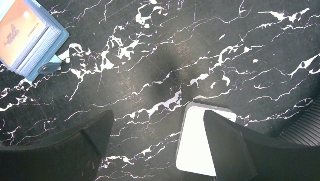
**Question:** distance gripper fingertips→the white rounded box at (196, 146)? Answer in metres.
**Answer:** 0.12 metres

